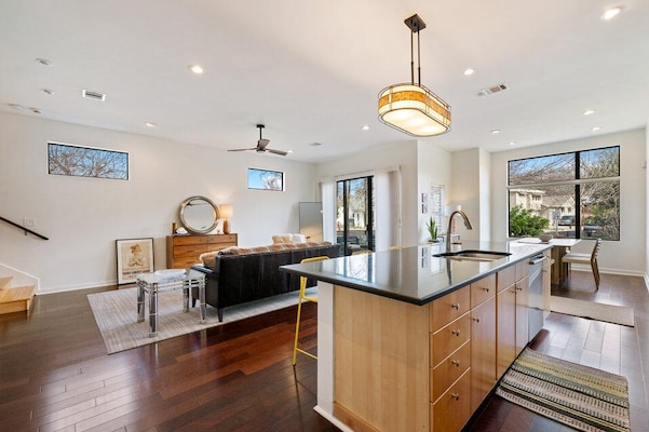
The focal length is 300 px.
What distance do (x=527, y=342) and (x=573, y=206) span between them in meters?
5.42

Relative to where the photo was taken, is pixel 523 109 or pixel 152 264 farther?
pixel 152 264

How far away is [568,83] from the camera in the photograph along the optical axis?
3532 mm

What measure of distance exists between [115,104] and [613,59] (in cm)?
608

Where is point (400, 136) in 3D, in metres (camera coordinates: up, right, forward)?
(1.61, 1.54, 5.99)

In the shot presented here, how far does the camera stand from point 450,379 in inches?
58.9

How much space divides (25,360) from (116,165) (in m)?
4.00

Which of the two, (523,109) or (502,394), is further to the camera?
(523,109)

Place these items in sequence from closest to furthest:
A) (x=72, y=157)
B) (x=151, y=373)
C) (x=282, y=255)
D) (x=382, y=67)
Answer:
(x=151, y=373), (x=382, y=67), (x=282, y=255), (x=72, y=157)

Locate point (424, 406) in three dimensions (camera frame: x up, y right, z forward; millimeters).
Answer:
(-882, 467, 1368)

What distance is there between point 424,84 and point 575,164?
5143 mm

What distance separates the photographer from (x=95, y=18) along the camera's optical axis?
95.9 inches

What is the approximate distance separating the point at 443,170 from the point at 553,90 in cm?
342

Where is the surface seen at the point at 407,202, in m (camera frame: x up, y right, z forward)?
(0.30, 1.85, 6.55)

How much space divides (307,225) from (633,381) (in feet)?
22.8

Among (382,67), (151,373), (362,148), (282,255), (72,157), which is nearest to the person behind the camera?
(151,373)

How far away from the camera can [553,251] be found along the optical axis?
5.27 meters

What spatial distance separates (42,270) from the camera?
5.02m

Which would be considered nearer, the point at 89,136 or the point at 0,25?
the point at 0,25

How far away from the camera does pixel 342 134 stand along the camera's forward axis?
5852 mm

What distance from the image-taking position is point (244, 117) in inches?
190

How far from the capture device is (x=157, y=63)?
10.2 ft

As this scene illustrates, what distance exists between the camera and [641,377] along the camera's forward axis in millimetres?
2231
